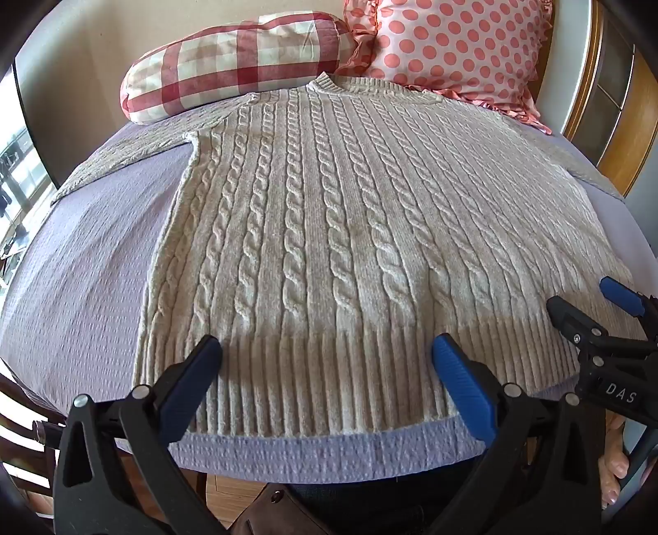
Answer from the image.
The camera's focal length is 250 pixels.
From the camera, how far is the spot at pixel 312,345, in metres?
0.109

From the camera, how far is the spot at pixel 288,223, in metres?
0.153

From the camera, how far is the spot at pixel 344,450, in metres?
0.089

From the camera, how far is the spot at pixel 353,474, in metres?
0.082

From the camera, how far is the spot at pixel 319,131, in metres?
0.228

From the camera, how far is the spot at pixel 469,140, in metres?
0.238

